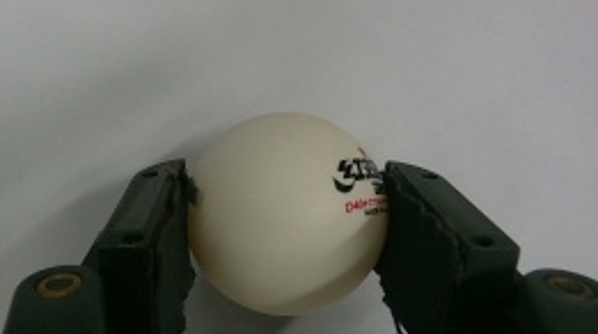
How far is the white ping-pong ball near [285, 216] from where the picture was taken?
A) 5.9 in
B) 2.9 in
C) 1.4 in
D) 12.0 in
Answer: B) 2.9 in
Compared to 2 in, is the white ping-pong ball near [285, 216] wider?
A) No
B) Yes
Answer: A) No
